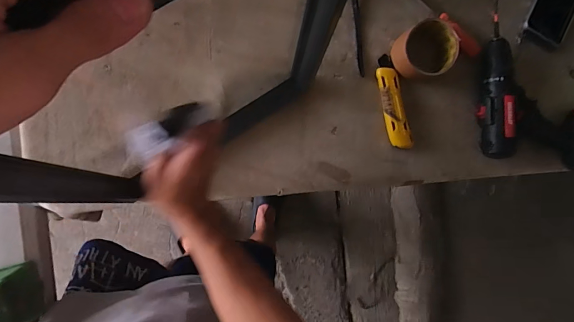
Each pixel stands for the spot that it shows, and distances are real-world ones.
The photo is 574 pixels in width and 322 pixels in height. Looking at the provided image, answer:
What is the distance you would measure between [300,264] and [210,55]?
1.001 meters

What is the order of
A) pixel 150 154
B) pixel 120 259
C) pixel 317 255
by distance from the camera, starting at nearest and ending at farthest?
1. pixel 150 154
2. pixel 120 259
3. pixel 317 255

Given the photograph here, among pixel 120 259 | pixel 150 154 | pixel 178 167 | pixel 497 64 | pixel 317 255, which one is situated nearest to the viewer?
pixel 150 154

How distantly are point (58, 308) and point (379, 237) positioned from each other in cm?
112.7

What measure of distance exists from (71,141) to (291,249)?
971 millimetres

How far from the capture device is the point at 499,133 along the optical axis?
0.525 metres

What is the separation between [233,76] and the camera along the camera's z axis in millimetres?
500

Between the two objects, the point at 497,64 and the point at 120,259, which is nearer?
the point at 497,64

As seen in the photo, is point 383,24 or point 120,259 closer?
point 383,24

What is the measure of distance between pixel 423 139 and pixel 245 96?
29.4 centimetres

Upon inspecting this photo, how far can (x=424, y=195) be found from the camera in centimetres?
133.5

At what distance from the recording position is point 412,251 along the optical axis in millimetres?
1351

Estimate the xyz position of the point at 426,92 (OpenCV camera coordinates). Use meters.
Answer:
(0.224, -0.111, 0.551)

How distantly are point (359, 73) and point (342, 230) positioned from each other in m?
0.936

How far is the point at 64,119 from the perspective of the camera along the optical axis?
468 millimetres

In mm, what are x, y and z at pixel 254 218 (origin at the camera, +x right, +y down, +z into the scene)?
(-115, 203, 1214)

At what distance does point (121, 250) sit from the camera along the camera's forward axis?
698mm

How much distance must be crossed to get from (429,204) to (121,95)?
1.211m

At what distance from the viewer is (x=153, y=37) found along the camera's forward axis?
0.484 meters

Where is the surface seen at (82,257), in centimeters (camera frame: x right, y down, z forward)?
(-36.9, 17.4, 61.7)

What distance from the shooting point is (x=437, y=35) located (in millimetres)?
515

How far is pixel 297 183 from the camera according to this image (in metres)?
0.520

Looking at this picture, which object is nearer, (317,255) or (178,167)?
(178,167)
